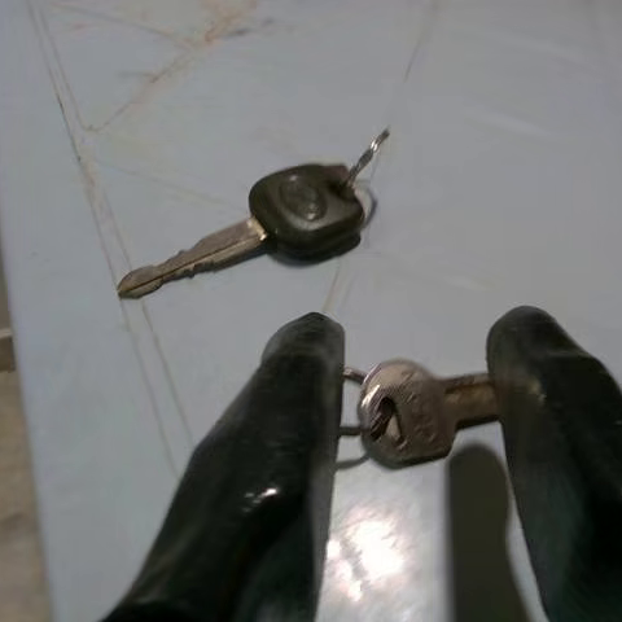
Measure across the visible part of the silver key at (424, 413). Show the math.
Physical size ≈ 2.5 cm
Endpoints: (416, 363), (432, 461)
Size in the image = sqrt((432 - 416)^2 + (461 - 363)^2) = 99 px
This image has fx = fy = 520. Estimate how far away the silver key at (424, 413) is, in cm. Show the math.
Distance = focal length * physical size / size in the image = 520 * 2.5 / 99 = 13.1 cm
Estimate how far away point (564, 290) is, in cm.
16.2
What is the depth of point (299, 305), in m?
0.146
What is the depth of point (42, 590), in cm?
9.5
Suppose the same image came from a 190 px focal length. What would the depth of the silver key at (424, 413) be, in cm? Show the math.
Distance = focal length * physical size / size in the image = 190 * 2.5 / 99 = 4.8 cm
